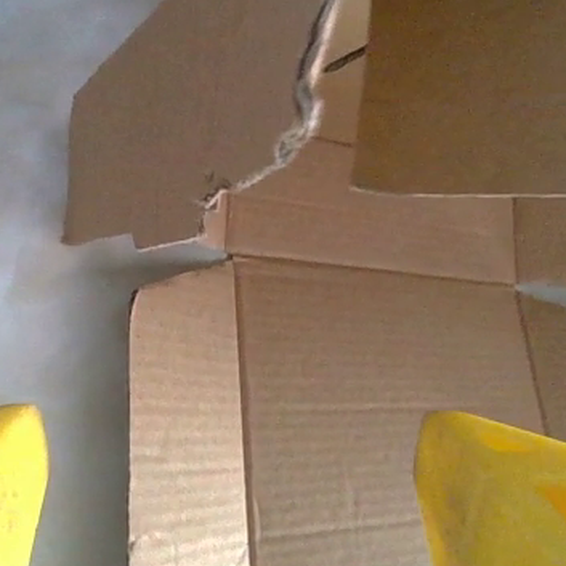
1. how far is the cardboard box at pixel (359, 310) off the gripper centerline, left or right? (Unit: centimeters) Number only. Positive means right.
4.8
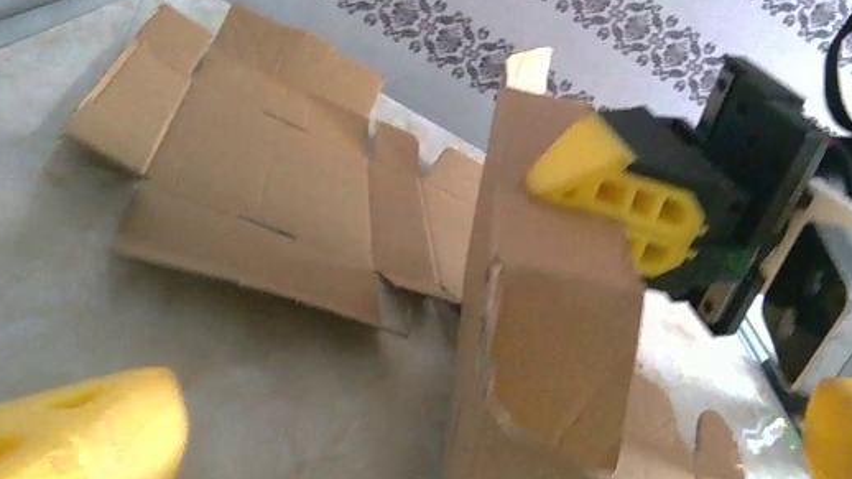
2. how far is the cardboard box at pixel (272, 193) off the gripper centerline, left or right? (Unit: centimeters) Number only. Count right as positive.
-14.9
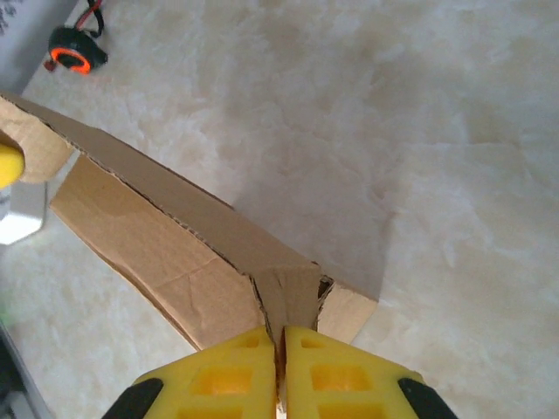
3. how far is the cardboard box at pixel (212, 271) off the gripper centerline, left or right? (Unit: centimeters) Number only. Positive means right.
-2.6
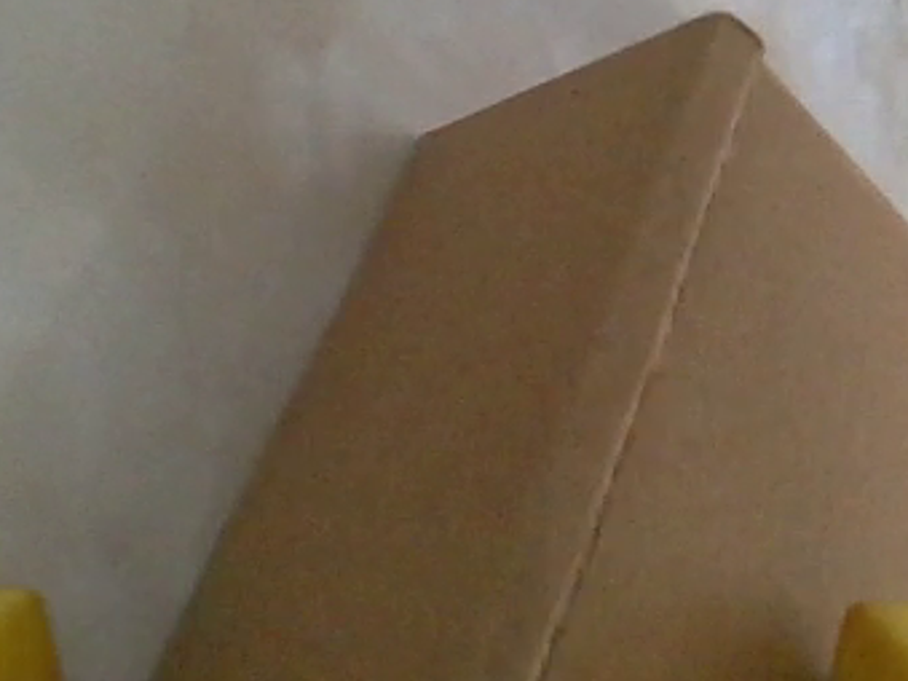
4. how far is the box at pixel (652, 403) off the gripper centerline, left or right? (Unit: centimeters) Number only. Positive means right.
1.6
